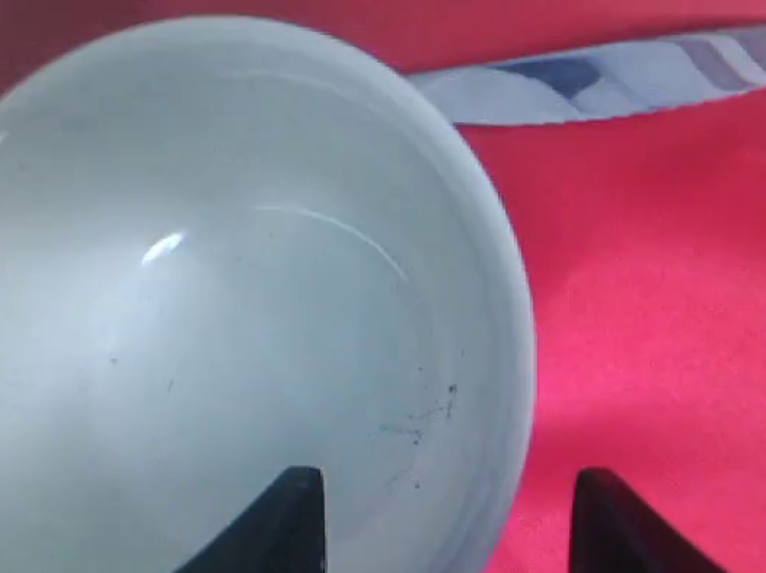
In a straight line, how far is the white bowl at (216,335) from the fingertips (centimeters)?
about 8.2 centimetres
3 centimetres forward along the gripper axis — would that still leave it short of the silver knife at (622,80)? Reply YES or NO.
YES
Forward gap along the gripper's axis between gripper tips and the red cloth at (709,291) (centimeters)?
about 4.6 centimetres
